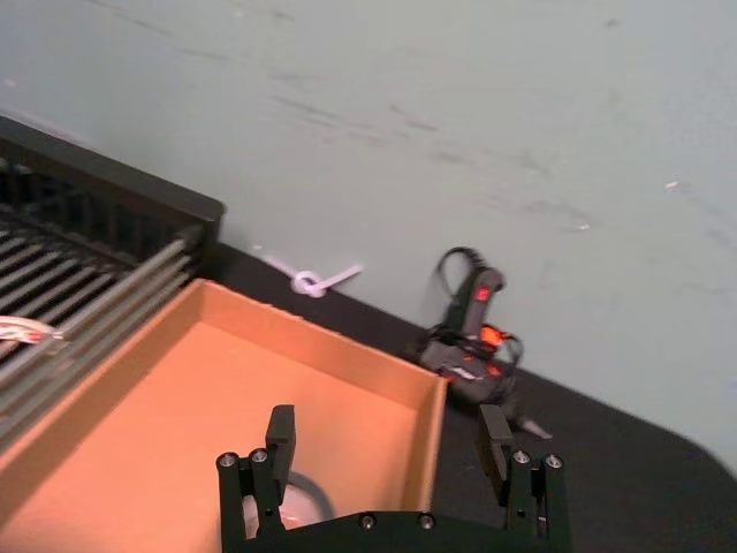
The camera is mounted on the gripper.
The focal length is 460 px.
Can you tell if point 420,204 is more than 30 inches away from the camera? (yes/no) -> no
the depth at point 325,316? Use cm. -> 41.2 centimetres
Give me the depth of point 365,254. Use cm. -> 41.7 centimetres
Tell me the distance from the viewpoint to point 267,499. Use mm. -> 142 millimetres
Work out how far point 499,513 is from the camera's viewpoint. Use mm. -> 300 millimetres
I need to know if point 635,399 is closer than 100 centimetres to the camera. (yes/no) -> yes
